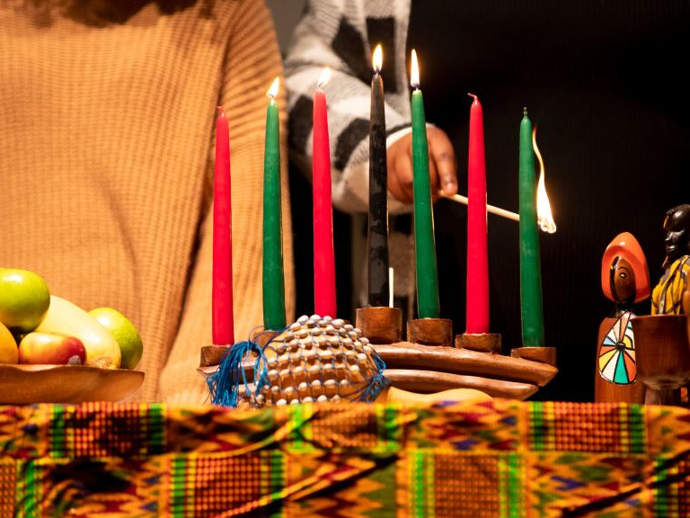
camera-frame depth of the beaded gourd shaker About 112.4 cm.
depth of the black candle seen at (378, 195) About 125.6 cm.
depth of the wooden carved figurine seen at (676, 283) About 117.9 cm.
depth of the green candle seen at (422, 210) About 125.5 cm.
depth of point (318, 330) About 114.5 cm.
